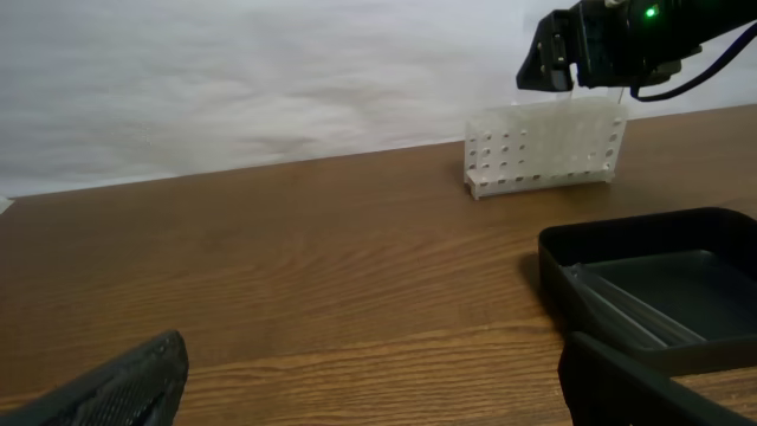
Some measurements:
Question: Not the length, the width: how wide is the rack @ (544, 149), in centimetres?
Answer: about 10.4 centimetres

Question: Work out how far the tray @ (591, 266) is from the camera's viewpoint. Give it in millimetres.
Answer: about 347 millimetres

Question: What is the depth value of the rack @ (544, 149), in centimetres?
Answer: about 45.4 centimetres

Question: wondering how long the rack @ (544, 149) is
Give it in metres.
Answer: about 0.188 metres

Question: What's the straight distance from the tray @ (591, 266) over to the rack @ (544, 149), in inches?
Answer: about 6.5 inches

